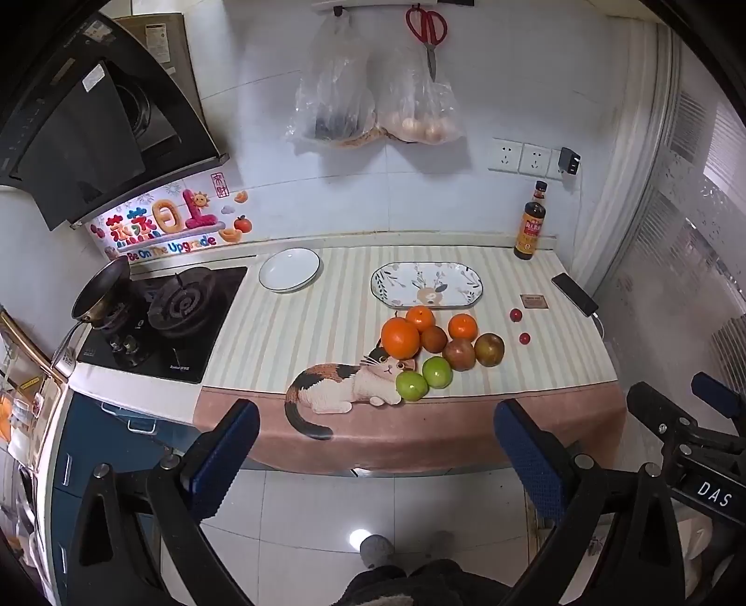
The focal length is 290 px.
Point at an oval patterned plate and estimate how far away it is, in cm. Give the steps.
Pixel: (405, 285)
Edges: (370, 285), (482, 285)
Size in the image = 482 - 370 = 112 px
True size ~ 28.1 cm
Depth = focal length * true size / size in the image = 290 * 28.1 / 112 = 72.8 cm
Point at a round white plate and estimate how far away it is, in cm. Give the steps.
Pixel: (288, 270)
Edges: (260, 282), (319, 258)
Size in the image = sqrt((319 - 260)**2 + (282 - 258)**2) = 64 px
True size ~ 17.9 cm
Depth = focal length * true size / size in the image = 290 * 17.9 / 64 = 81.1 cm
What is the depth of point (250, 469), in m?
1.116
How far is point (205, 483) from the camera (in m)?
0.068
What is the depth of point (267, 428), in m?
0.501
